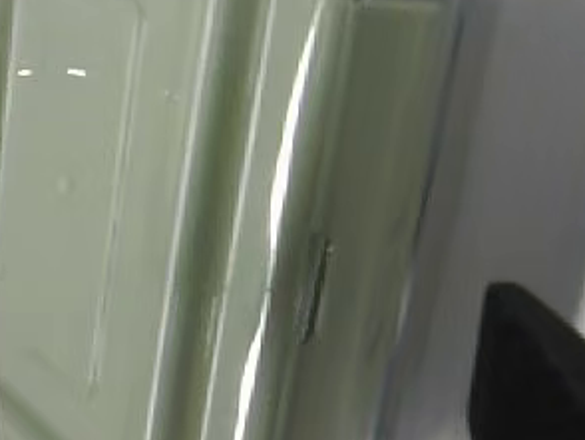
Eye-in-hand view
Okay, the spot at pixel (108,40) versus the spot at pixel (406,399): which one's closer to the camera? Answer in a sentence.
The spot at pixel (108,40) is in front.
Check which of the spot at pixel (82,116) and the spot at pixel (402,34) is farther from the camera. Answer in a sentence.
The spot at pixel (82,116) is more distant.
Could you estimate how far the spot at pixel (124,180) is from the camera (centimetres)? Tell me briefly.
Somewhere near 15.5 cm.
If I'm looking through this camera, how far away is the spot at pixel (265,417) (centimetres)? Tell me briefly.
Roughly 14.7 cm from the viewpoint.
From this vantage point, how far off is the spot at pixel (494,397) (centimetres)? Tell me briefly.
Around 11.2 cm.
